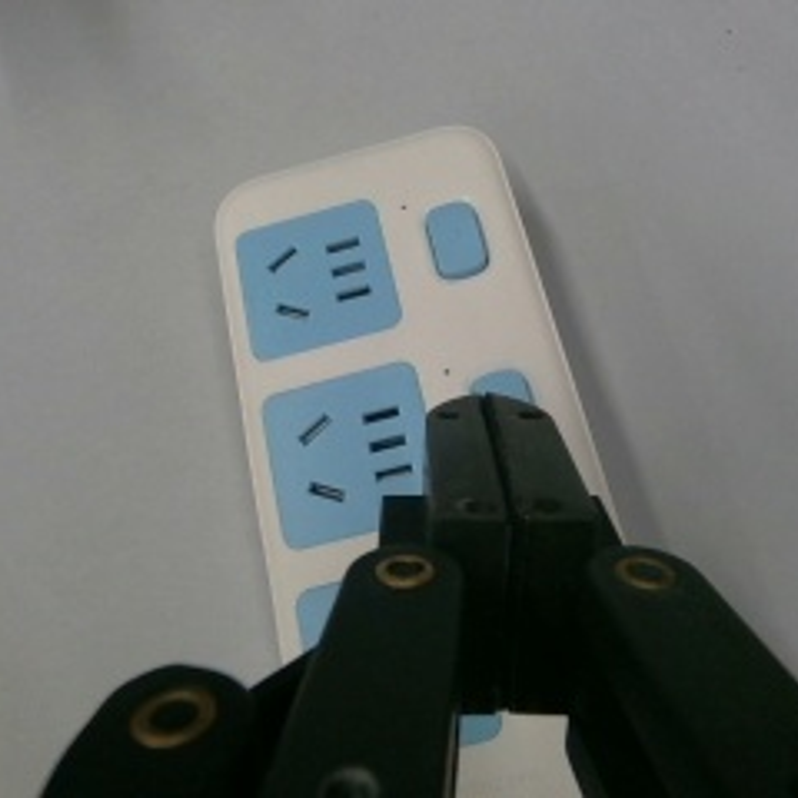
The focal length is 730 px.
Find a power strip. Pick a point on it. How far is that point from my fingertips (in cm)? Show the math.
Where the fingertips would meet: at (465, 440), depth ≈ 11.2 cm
Power strip: at (380, 284), depth ≈ 16.2 cm
Ahead = object depth − fingertip depth = 16.2 − 11.2 = 5.0 cm
Right of the fingertips ≈ -1.5 cm
Down from the fingertips ≈ -3.2 cm
Total distance = √(ahead² + right² + down²) = √(5.0² + (-1.5)² + (-3.2)²) = 6.1 cm
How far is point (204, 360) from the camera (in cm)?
19.5
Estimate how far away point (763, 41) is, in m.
0.200
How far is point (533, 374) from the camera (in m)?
0.150
